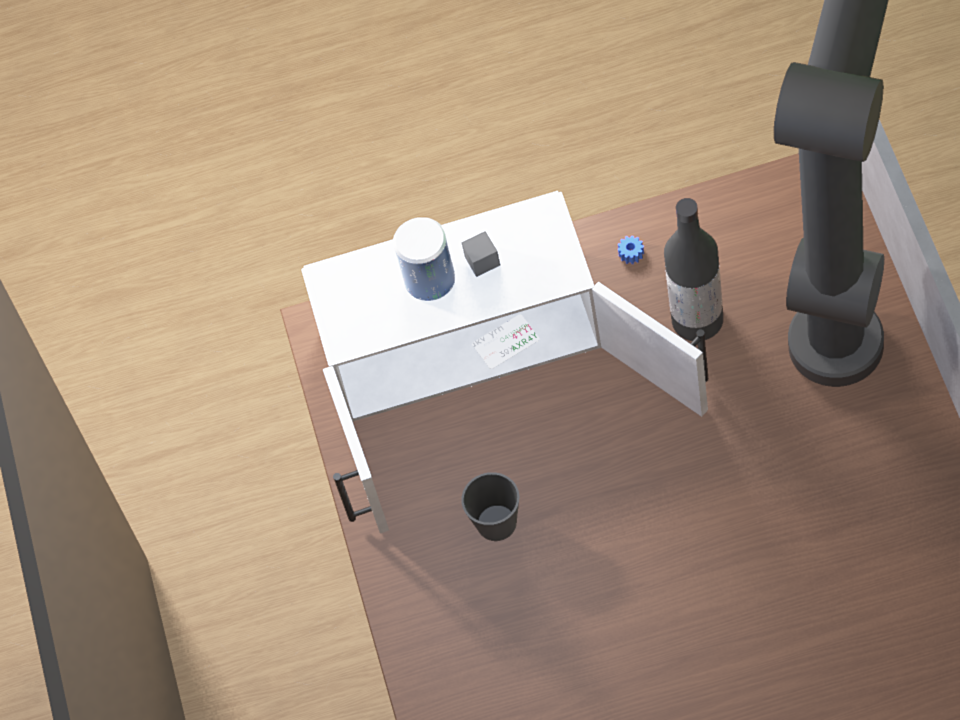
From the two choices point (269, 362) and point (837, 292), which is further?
point (269, 362)

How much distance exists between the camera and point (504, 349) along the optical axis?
3927 millimetres

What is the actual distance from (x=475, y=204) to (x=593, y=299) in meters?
1.075

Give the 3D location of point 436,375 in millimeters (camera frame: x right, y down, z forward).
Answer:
(-63, 23, 3920)

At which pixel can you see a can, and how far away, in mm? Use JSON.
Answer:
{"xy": [424, 259], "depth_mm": 3700}

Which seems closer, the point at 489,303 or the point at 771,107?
the point at 489,303

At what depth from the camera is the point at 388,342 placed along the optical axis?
376.9cm

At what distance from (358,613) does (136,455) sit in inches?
20.06

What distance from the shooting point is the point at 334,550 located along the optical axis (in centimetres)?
453.6

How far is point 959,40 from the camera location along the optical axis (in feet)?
16.060

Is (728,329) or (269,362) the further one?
(269,362)

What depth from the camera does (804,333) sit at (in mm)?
3851

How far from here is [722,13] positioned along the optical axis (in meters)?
4.988

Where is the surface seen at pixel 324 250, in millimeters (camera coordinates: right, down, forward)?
(-279, -196, 4835)

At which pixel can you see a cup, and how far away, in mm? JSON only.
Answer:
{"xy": [492, 505], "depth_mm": 3807}

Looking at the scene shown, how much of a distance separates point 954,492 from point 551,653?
60.2 cm

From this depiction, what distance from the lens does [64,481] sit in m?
3.811

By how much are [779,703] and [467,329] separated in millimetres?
737

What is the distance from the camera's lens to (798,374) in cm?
385.9
